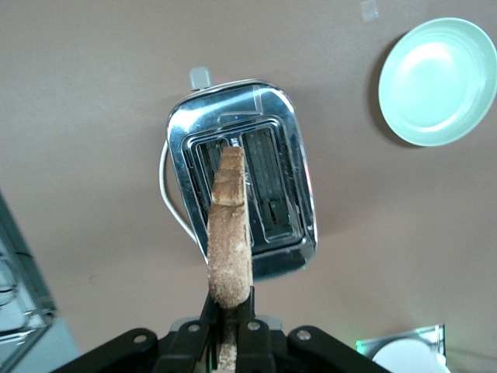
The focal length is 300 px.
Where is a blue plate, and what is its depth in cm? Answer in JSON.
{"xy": [437, 88], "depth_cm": 50.6}
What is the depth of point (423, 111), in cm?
51.5
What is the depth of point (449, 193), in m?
0.57
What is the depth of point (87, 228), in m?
0.55
